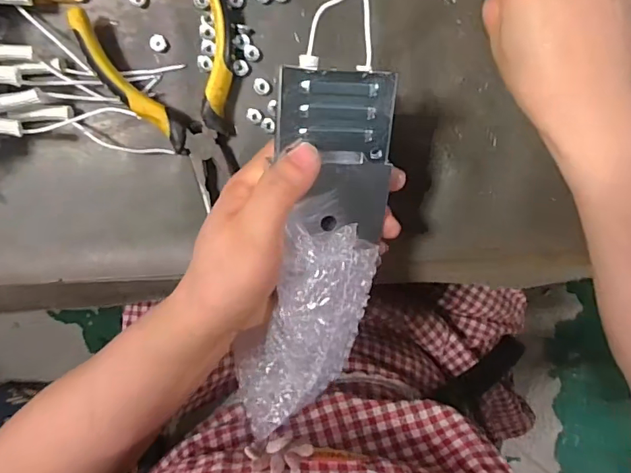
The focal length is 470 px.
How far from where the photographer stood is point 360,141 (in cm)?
23.7

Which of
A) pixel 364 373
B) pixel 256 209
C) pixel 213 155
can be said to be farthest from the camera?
pixel 364 373

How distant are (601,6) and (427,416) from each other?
0.26 metres

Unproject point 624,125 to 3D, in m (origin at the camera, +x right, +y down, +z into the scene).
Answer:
(0.150, -0.054, 0.227)

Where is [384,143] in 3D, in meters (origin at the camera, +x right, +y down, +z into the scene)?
(0.035, -0.048, 0.242)

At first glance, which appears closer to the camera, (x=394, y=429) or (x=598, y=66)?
(x=598, y=66)

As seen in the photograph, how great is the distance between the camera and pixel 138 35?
28.9 centimetres

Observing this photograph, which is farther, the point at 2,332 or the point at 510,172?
the point at 2,332

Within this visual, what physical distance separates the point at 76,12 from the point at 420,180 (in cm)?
22.6

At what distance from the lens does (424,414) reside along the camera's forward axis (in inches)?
12.47

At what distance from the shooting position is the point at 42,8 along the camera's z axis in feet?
0.95

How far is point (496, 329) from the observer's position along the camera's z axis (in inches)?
17.71

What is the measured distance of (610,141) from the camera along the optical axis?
22.8 centimetres

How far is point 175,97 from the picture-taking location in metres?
0.30

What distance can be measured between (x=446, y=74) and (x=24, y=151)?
268mm

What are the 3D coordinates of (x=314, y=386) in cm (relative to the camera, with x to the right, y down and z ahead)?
(-0.1, 8.8, 27.7)

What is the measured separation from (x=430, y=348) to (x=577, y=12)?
29.3cm

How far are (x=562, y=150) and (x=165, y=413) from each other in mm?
267

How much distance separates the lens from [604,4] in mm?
221

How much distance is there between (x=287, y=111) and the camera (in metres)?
0.22

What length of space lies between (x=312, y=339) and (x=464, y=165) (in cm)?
14.9

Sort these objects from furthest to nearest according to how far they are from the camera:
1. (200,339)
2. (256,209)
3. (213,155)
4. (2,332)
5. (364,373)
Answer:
(2,332), (364,373), (213,155), (200,339), (256,209)

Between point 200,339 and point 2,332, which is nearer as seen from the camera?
point 200,339
